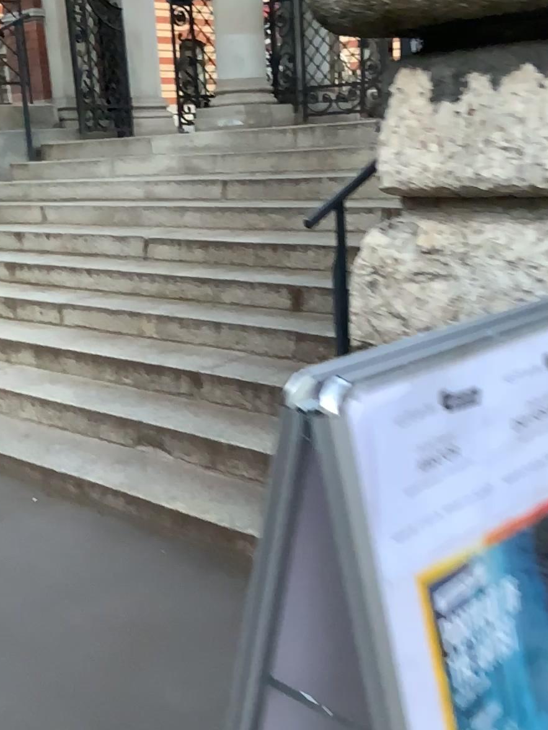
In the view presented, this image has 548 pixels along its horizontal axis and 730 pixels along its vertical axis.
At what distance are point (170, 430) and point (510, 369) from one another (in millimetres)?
2819

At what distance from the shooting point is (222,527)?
337 centimetres

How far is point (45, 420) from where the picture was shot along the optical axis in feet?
14.7

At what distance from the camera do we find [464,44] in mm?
2448

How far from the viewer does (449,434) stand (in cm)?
120

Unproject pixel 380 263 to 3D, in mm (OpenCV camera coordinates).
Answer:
(277, -265, 2610)

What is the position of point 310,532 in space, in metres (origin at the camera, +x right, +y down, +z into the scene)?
(0.04, 0.20, 1.17)

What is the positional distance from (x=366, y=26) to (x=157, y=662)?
5.70 ft

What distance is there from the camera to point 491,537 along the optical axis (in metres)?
1.21

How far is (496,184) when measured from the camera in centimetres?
235

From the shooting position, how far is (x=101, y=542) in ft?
11.3

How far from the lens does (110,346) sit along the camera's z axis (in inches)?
186

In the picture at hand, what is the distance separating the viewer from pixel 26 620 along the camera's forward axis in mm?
2921

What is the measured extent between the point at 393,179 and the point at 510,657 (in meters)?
1.51

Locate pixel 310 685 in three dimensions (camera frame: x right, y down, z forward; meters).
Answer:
(0.05, 0.43, 1.31)

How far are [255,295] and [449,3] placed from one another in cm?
251
